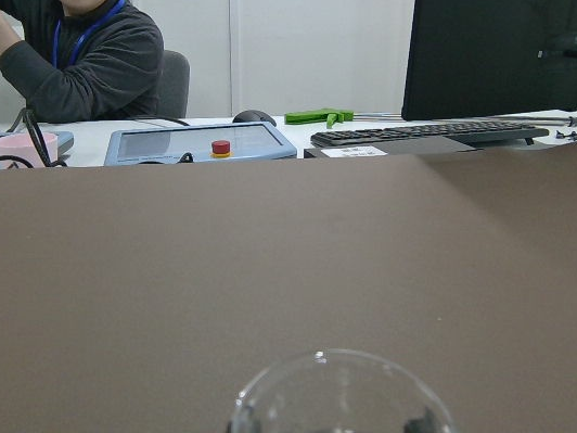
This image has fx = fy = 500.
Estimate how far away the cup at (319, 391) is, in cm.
20.3
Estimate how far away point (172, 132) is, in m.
0.917
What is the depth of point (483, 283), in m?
0.288
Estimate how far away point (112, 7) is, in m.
1.228
